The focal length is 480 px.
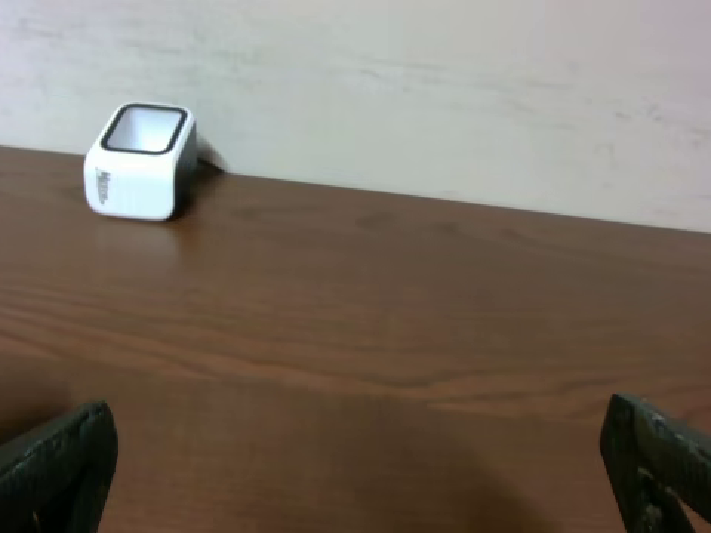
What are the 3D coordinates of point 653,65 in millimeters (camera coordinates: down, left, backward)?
(-215, -319, -511)

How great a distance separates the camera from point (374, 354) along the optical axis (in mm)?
353

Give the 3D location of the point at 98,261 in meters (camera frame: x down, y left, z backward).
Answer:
(-0.005, 0.222, -0.412)

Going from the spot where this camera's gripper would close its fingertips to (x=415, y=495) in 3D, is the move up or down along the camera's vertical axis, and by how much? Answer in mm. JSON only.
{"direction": "down", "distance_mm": 90}

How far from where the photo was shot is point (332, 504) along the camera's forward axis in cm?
25.1

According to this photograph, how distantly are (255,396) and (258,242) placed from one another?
199 mm

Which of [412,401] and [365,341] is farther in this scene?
[365,341]

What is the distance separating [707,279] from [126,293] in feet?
1.89

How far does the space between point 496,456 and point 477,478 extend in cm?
2.2

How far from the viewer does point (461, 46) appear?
0.51m

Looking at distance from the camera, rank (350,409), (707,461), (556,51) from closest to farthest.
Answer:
(707,461), (350,409), (556,51)

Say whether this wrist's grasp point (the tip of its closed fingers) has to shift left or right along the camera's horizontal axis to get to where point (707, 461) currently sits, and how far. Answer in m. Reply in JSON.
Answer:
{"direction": "right", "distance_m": 0.049}

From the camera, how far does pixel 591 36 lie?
498 mm

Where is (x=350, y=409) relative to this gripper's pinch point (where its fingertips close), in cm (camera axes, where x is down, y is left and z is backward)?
(5.7, 0.2, -21.2)

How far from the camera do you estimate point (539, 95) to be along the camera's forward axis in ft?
1.75

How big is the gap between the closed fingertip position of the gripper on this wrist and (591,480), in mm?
45

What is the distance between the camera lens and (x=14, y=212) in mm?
465

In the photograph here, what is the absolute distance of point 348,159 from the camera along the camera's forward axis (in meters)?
0.58

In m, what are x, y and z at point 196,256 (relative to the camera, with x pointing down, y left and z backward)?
(-0.009, 0.145, -0.436)

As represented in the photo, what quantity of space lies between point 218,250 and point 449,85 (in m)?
0.31

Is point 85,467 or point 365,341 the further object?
point 365,341

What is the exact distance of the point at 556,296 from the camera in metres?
0.45

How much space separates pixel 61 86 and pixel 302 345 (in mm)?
456

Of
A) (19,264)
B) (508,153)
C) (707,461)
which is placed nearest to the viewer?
(707,461)

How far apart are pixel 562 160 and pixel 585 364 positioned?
11.49 inches

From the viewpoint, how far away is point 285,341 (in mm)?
354
